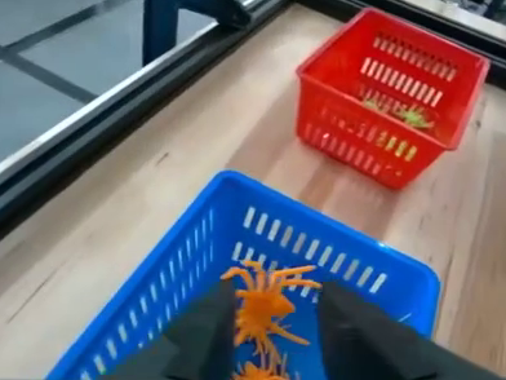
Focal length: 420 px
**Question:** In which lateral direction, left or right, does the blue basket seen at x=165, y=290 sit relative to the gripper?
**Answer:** Left, no doubt.

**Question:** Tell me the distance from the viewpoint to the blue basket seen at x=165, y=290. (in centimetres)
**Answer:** That's 18.4 cm.

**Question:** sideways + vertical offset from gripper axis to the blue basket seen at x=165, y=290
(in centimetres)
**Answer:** It's 4.4 cm to the left and 3.3 cm down.

